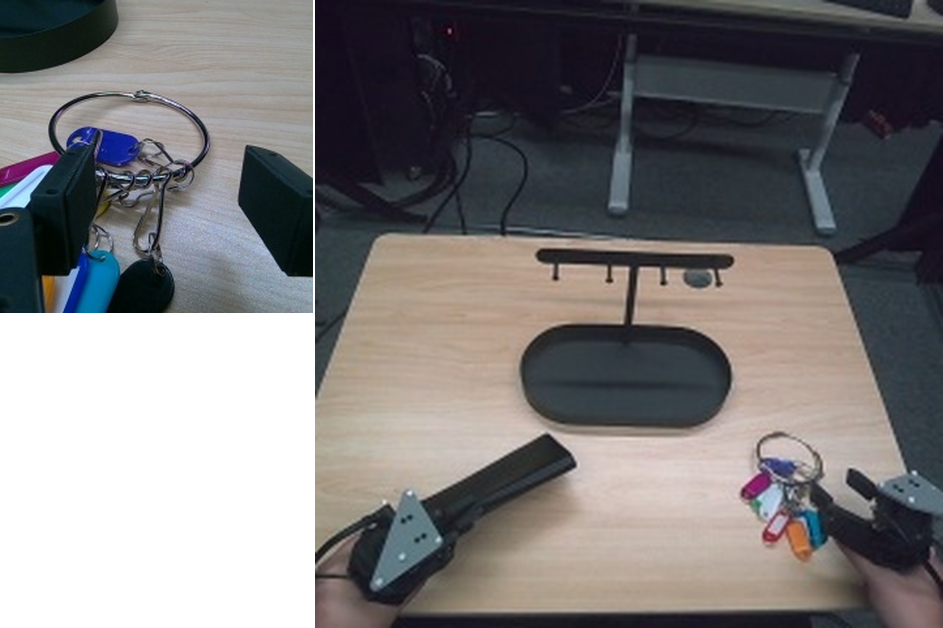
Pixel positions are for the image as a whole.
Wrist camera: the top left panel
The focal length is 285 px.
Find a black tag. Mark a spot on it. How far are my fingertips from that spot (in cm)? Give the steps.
Where the fingertips would meet: pixel (167, 173), depth ≈ 11.2 cm
Black tag: pixel (150, 288), depth ≈ 11.1 cm
Ahead = object depth - fingertip depth = 11.1 - 11.2 = -0.1 cm
Right of the fingertips ≈ -0.7 cm
Down from the fingertips ≈ 4.6 cm
Total distance = sqrt(ahead^2 + right^2 + down^2) = sqrt((-0.1)^2 + (-0.7)^2 + 4.6^2) = 4.7 cm
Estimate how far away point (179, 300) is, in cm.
11.2
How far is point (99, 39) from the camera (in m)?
0.243
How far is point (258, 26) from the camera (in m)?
0.247
